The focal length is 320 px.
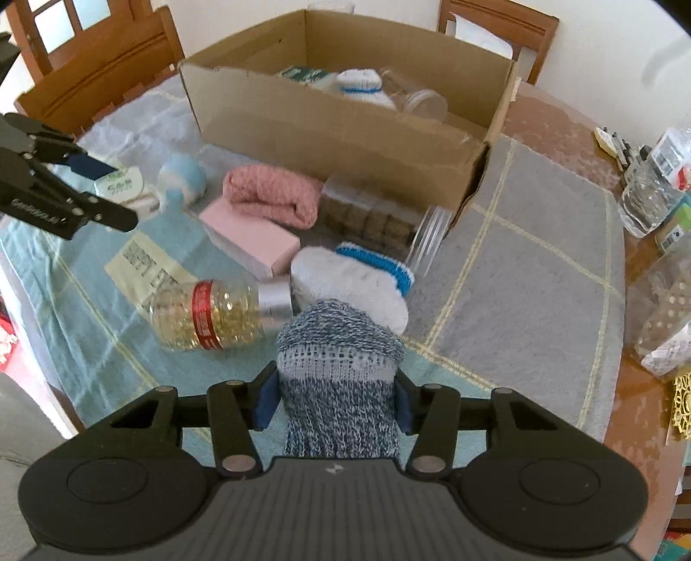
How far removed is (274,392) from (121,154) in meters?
0.376

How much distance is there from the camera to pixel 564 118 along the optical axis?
373 millimetres

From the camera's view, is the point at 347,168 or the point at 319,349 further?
the point at 347,168

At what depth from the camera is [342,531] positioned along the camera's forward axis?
0.129 feet

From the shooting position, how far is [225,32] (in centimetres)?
115.3

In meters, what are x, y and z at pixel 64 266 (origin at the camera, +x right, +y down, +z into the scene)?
(-0.270, -0.030, 0.237)

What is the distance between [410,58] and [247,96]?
217mm

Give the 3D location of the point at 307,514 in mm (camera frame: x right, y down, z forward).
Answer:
(-4, 35, 43)

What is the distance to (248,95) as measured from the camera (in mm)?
211

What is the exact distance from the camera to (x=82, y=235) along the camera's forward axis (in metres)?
0.254

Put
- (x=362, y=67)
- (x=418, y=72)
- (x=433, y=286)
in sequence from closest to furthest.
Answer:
1. (x=433, y=286)
2. (x=418, y=72)
3. (x=362, y=67)

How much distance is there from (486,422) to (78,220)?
21.5cm

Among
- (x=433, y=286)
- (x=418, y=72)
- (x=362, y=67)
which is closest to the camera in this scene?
(x=433, y=286)

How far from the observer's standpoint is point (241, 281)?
0.188 metres

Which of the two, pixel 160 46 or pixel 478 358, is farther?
pixel 160 46

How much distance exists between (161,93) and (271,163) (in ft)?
1.015

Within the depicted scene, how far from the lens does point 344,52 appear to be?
1.084ft

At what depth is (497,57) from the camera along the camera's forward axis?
0.238m

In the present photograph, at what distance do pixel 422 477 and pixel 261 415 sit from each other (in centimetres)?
5.9

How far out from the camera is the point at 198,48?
1304 mm

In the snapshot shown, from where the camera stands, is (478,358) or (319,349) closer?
(319,349)

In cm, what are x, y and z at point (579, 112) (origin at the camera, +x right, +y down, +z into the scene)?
(46.4, -34.9, 39.8)

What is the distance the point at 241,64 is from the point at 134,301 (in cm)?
27.6
